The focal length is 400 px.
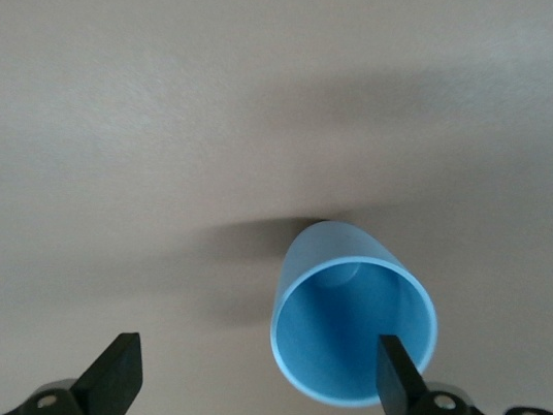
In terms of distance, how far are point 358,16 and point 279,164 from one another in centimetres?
10.5

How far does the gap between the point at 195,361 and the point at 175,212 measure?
0.12 meters

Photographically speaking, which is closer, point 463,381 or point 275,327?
point 275,327

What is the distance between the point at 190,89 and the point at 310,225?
119 mm

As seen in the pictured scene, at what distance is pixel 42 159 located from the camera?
263 millimetres

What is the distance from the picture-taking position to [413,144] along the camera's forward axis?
0.867 feet

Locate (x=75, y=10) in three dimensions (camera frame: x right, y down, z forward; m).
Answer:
(-0.121, -0.119, 0.242)

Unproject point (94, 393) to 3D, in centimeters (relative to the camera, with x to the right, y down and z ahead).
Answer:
(-5.3, 5.4, 11.6)

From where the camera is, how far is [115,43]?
24.7 centimetres

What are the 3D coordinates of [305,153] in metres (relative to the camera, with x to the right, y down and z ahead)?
(0.020, -0.036, 0.265)

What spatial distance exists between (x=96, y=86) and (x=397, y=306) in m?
0.23

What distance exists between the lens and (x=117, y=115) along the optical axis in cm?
25.7

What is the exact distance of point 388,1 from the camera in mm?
243

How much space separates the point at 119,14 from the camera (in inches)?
9.57

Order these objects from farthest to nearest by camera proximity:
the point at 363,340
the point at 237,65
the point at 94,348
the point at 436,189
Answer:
the point at 94,348 > the point at 436,189 > the point at 237,65 > the point at 363,340

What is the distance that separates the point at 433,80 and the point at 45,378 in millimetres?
349

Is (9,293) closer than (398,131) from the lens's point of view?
No

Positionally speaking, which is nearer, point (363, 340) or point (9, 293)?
point (363, 340)

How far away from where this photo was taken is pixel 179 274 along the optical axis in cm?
28.3

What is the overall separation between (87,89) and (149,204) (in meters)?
0.08

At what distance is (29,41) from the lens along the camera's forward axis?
0.807ft

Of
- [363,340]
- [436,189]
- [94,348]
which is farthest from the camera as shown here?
[94,348]

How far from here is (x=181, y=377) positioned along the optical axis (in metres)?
0.30
